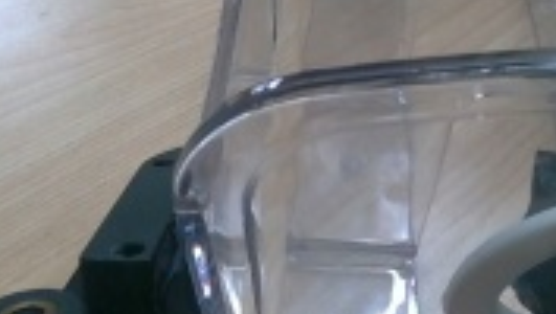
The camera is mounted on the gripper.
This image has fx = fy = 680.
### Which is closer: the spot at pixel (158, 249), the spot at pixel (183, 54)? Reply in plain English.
It looks like the spot at pixel (158, 249) is nearer.

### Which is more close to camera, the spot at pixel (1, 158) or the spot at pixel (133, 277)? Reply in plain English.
the spot at pixel (133, 277)

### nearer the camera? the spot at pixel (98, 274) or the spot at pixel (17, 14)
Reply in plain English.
The spot at pixel (98, 274) is the nearer one.

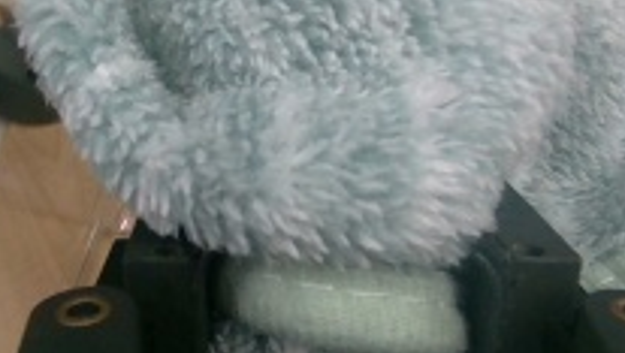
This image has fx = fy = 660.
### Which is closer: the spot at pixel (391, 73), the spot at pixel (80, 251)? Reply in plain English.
It looks like the spot at pixel (391, 73) is nearer.

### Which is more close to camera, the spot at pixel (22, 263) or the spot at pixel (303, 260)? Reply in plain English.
the spot at pixel (303, 260)

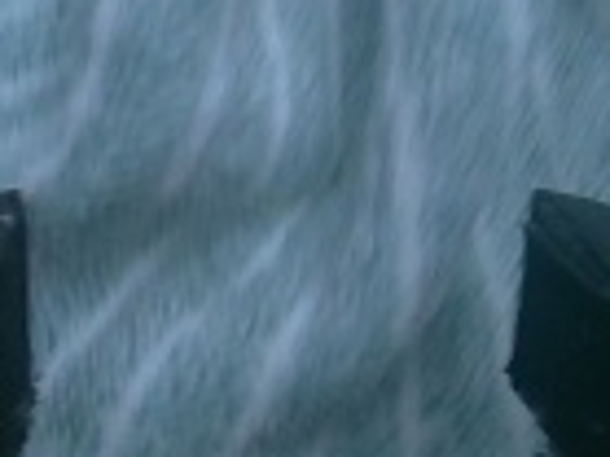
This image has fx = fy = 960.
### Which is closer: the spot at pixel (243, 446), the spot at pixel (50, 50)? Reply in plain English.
It looks like the spot at pixel (243, 446) is nearer.

